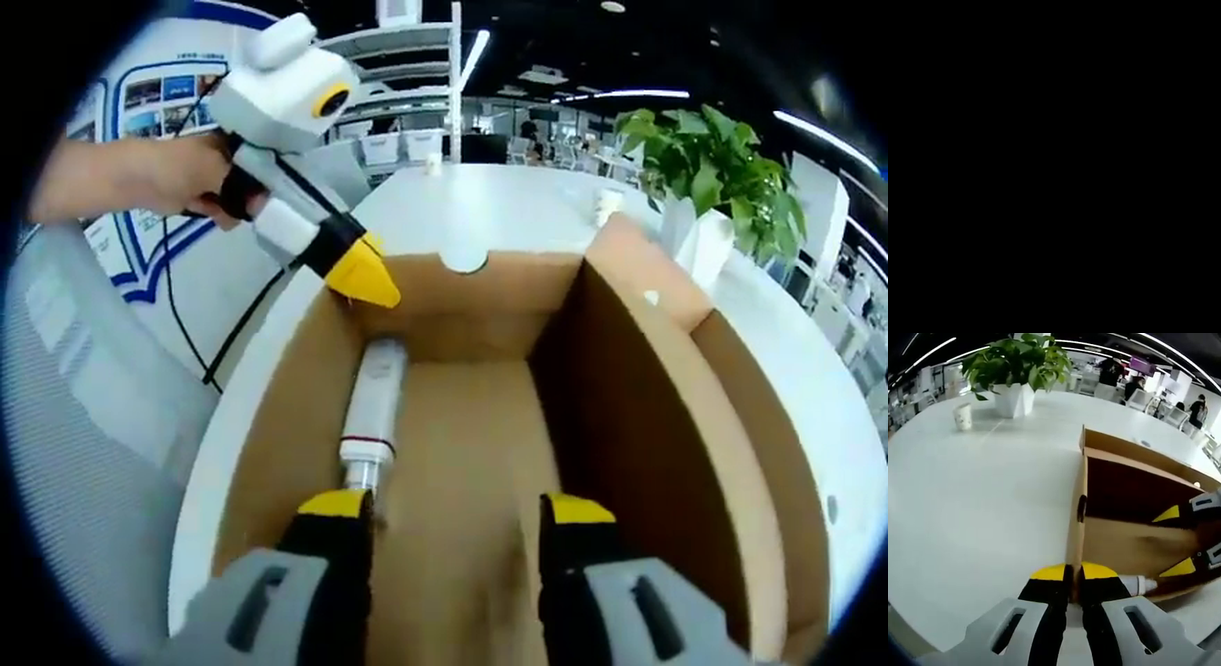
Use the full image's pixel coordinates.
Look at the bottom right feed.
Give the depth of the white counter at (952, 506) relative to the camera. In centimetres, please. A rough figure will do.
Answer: 21 centimetres.
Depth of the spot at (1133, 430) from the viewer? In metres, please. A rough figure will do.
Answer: 0.47 metres.
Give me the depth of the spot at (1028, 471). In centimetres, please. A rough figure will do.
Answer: 27 centimetres.
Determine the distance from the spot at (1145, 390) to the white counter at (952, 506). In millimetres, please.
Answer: 2865 millimetres.
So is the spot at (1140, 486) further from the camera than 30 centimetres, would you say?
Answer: No.
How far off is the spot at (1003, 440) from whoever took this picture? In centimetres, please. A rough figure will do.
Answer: 34 centimetres.
